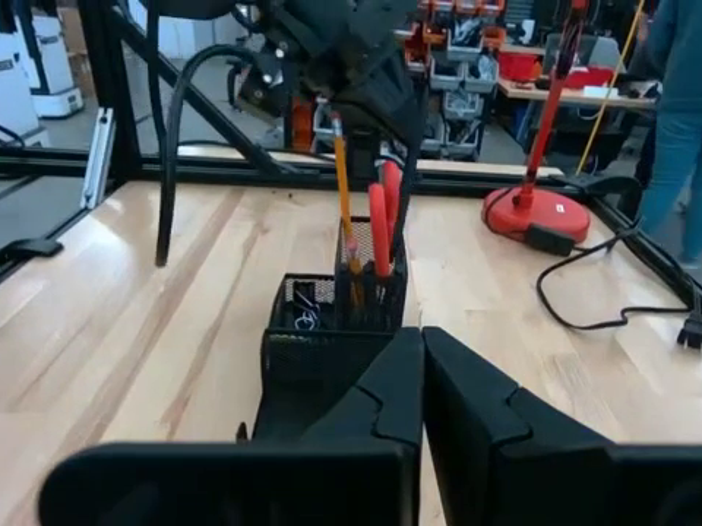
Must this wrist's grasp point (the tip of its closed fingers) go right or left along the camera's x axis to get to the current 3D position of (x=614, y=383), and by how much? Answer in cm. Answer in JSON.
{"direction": "right", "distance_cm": 20.8}

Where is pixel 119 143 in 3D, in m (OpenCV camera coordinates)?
(-0.336, -0.173, 0.697)

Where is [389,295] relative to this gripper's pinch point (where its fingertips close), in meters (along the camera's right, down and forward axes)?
(0.012, 0.005, 0.229)

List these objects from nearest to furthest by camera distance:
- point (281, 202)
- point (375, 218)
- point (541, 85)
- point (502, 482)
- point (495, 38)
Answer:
point (502, 482), point (375, 218), point (281, 202), point (495, 38), point (541, 85)

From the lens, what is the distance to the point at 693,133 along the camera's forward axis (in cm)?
172.2

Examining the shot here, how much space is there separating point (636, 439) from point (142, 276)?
0.471 m

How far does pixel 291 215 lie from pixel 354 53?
1.213ft

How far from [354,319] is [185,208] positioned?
38.5 cm

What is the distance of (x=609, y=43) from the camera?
8.921 ft

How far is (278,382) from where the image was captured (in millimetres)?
364

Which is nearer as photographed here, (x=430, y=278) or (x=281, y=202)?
(x=430, y=278)

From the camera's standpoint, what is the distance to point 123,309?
448mm

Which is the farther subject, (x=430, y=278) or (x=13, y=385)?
(x=430, y=278)

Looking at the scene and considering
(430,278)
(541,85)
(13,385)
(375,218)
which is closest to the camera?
(375,218)

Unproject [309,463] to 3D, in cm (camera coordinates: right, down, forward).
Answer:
(-0.3, 1.5, 3.4)

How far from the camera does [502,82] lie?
2183mm

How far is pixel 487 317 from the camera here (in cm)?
46.1

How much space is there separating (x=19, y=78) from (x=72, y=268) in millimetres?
3157

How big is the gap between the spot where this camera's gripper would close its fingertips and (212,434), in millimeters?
266

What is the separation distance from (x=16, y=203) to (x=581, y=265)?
289.7cm

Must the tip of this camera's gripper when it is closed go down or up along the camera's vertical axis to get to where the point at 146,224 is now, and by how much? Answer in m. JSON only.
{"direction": "up", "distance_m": 0.068}

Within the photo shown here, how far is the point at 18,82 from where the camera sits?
9.568 ft

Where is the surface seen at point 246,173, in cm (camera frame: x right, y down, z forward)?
(-16.0, -13.8, 73.1)

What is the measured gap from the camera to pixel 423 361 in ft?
0.279

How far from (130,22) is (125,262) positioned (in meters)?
0.336

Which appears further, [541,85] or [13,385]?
[541,85]

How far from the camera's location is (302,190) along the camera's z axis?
0.727 m
